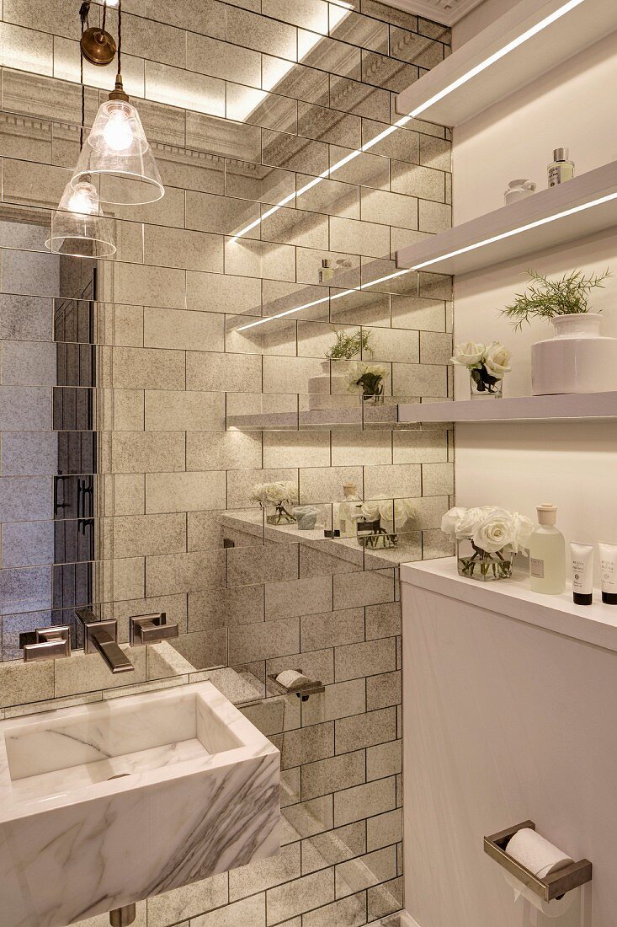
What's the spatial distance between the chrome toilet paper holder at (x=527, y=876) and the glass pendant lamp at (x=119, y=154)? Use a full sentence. In the real scene, the chrome toilet paper holder at (x=527, y=876) and the glass pendant lamp at (x=119, y=154) are separated by 121 cm, point to point.
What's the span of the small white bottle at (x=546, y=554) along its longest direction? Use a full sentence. Measured along its longest side, the small white bottle at (x=546, y=554) is about 15 cm.
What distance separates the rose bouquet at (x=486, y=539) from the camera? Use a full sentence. Relative to the camera, the rose bouquet at (x=486, y=539) sits at a depth of 147 cm.
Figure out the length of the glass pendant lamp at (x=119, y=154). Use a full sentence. Measured along its longest side, the glass pendant lamp at (x=119, y=154) is about 22 cm.
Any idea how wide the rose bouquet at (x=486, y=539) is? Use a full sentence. The span of the rose bouquet at (x=486, y=539) from edge to edge is 15 cm.
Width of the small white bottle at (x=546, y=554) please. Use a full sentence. A grasp on the small white bottle at (x=546, y=554) requires a jaw opening of about 6 cm.
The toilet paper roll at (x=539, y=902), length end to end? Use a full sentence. End to end, the toilet paper roll at (x=539, y=902) spans about 12 cm.
